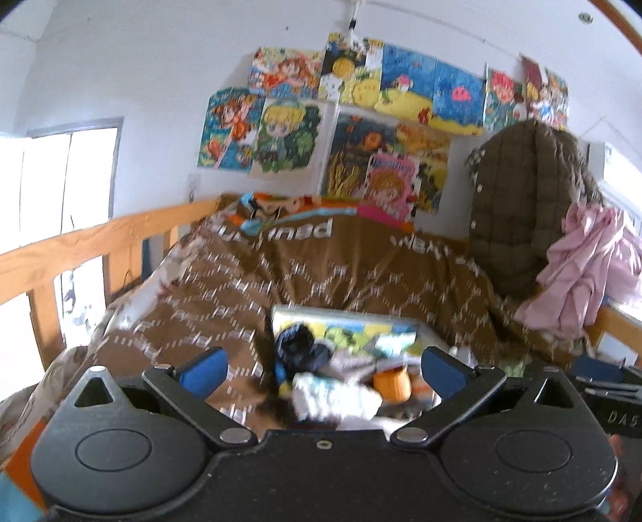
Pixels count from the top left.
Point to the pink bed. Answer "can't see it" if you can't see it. can't see it
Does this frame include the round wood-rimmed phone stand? no
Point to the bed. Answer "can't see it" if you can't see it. (x=361, y=277)
